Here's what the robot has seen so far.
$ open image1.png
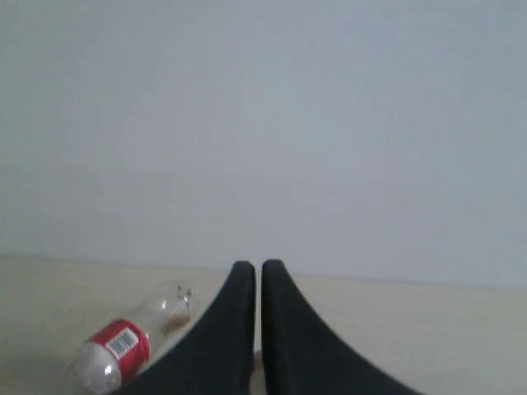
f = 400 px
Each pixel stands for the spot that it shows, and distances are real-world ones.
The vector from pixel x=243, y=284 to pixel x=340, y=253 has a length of 24.0 inches.
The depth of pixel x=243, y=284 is 3.9 inches.
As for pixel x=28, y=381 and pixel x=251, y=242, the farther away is pixel x=251, y=242.
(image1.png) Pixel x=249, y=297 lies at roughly 3.7 inches from the camera.
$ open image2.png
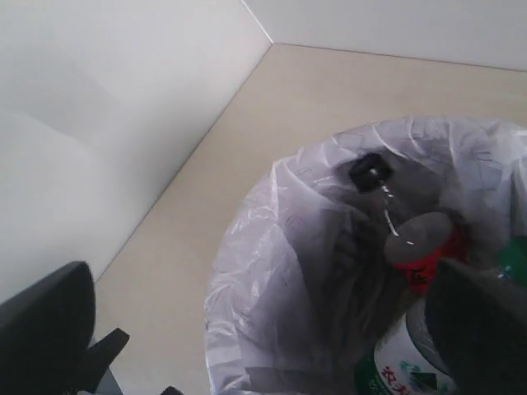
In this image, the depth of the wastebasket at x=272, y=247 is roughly 13.8 inches.
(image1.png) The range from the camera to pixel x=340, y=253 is 26.9 inches.
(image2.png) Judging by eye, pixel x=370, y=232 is 16.1 inches from the camera.
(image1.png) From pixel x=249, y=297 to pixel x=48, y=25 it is 26.7 inches.
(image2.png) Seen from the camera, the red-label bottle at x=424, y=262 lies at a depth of 12.3 inches.
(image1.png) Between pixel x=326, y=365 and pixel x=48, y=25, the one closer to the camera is pixel x=326, y=365.
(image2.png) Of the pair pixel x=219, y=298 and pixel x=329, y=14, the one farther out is pixel x=329, y=14.
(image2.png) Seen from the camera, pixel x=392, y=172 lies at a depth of 13.0 inches.
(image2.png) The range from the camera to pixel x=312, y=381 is 14.5 inches.
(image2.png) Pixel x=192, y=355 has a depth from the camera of 23.6 inches.
